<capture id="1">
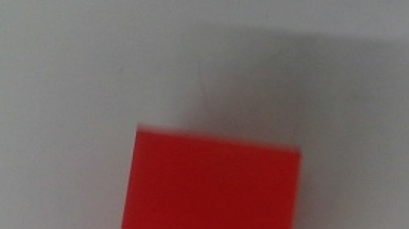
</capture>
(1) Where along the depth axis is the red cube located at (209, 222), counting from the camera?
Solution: Roughly 18.8 cm.
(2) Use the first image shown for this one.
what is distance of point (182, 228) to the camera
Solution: Roughly 18.8 cm.
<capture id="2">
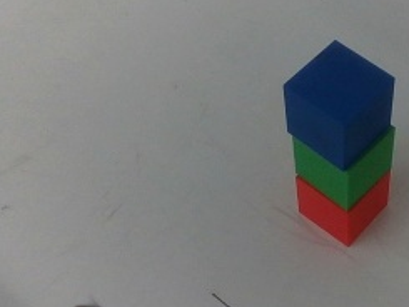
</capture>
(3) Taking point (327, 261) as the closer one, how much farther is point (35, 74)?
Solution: Roughly 13.9 cm.
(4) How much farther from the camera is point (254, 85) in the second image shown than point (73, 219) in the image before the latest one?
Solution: 39.1 cm.
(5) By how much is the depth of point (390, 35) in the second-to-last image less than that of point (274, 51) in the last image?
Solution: 40.3 cm.
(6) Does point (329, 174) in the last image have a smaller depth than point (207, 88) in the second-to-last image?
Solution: No.
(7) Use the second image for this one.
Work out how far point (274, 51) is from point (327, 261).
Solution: Roughly 20.4 cm.
